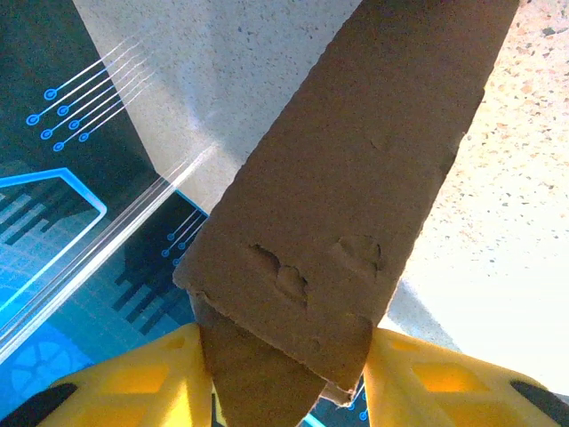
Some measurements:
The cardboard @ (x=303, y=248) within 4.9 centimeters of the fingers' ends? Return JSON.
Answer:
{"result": true}
